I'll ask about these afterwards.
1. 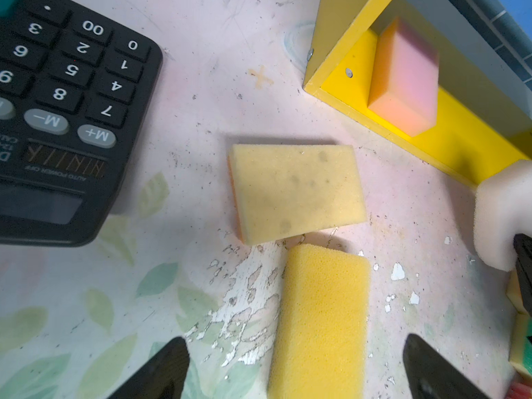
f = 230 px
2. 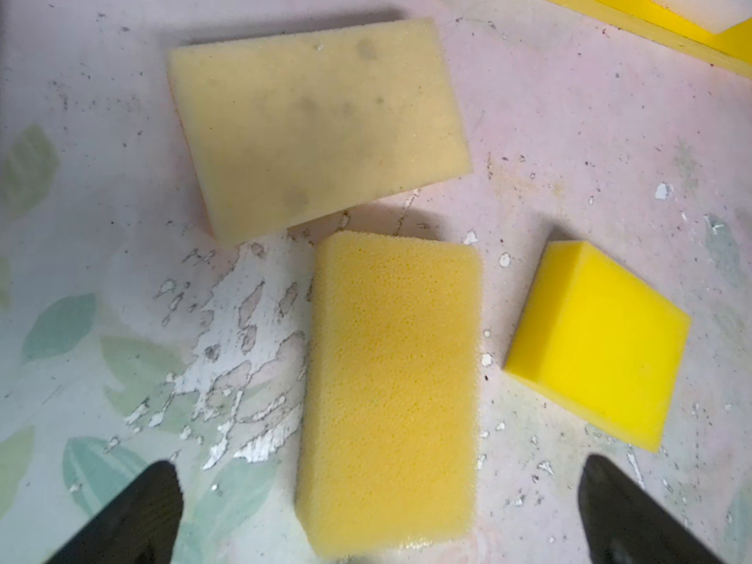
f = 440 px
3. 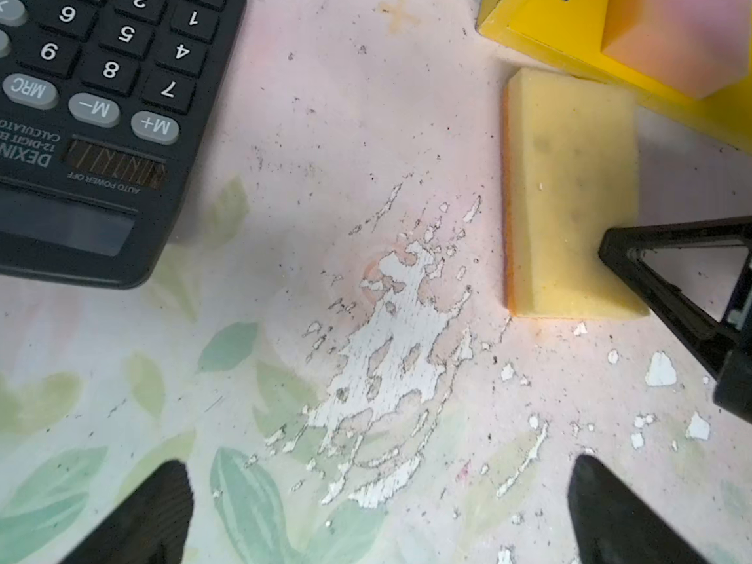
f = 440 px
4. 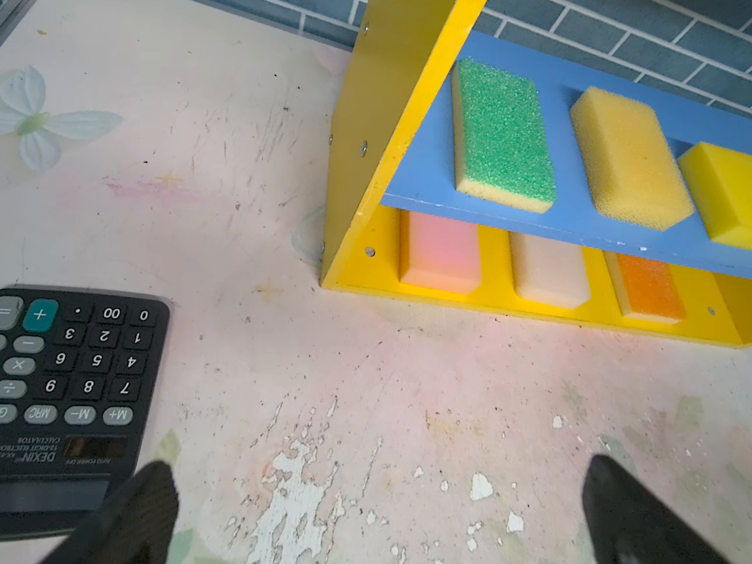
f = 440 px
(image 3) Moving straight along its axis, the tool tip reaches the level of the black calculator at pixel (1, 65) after 11 centimeters.
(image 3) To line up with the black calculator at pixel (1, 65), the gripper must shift left.
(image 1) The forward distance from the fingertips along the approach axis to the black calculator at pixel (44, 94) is 8 centimeters.
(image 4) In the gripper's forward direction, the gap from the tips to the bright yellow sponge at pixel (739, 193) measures 27 centimeters.
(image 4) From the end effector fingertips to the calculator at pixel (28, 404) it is 29 centimeters.
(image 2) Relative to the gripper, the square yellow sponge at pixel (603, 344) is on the right.
